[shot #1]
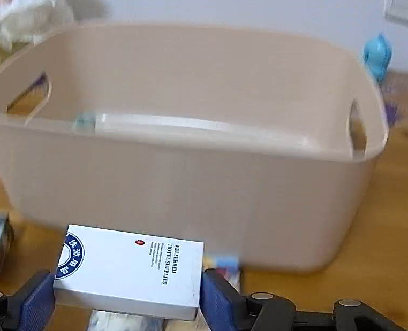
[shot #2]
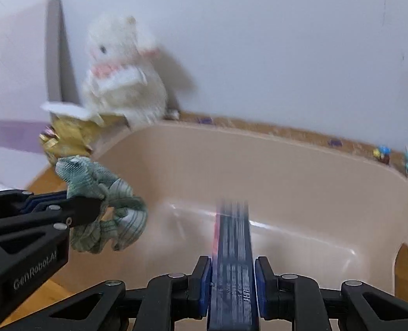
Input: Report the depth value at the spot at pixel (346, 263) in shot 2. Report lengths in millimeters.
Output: I'd estimate 283 millimetres.
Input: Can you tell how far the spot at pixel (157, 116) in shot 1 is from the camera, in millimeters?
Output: Maybe 445 millimetres.
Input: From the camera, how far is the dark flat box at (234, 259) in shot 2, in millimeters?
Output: 128 millimetres from the camera.
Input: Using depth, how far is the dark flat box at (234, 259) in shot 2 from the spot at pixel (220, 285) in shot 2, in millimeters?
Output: approx 17 millimetres
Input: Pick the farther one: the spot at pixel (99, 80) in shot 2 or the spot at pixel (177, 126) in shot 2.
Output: The spot at pixel (99, 80) in shot 2 is the farther one.
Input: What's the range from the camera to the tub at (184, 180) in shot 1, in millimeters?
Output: Roughly 237 millimetres.
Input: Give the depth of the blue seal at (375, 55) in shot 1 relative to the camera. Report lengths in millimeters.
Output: Estimated at 552 millimetres.
